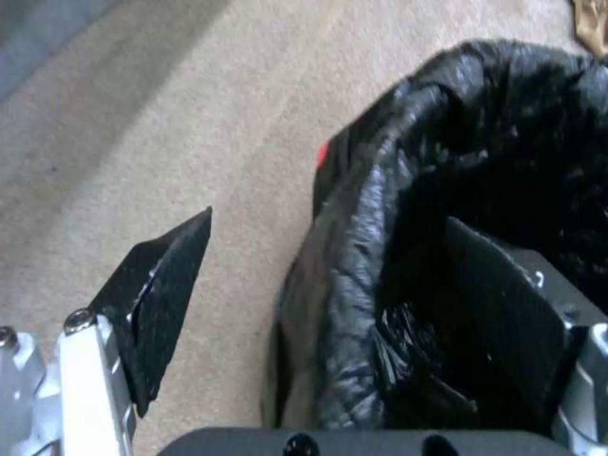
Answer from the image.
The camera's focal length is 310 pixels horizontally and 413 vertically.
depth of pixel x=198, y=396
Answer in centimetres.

32.6 cm

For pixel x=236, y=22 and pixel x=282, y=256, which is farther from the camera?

pixel x=236, y=22

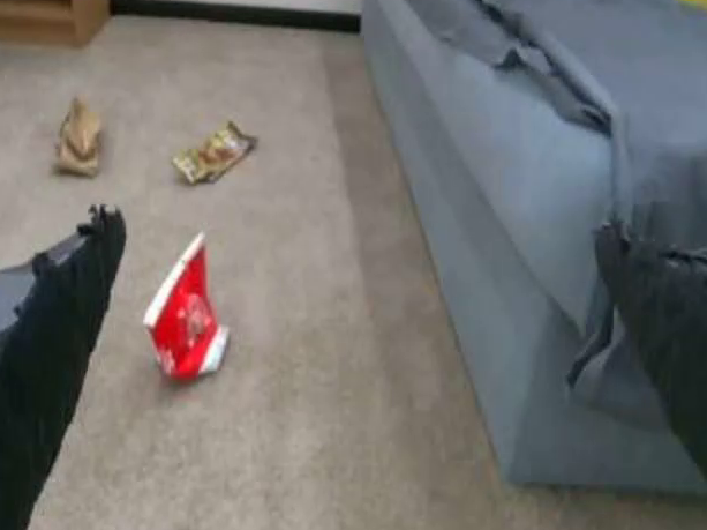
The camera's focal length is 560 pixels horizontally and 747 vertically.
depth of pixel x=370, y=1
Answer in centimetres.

146.8 cm

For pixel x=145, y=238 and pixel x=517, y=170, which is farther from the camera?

pixel x=145, y=238

